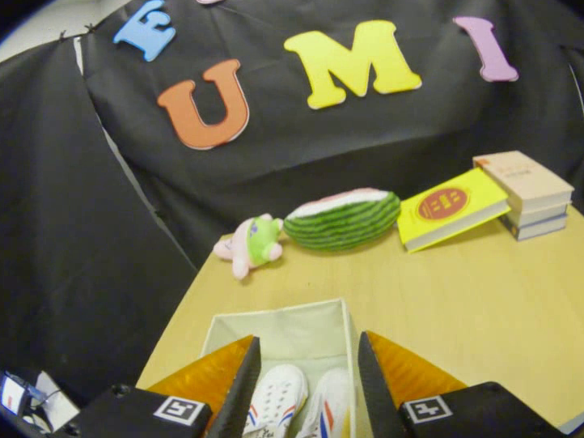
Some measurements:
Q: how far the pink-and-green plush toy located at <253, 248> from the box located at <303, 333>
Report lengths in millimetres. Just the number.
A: 335
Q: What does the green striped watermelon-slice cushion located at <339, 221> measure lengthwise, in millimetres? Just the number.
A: 284
